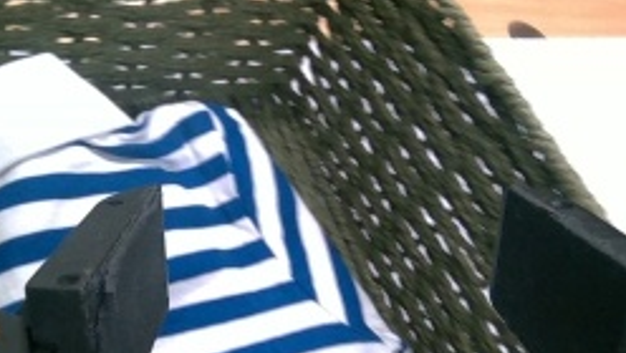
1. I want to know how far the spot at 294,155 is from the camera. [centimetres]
28.5
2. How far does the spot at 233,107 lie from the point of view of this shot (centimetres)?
28.7
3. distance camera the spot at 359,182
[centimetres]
25.7
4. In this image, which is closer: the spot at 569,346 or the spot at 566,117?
spot at 569,346
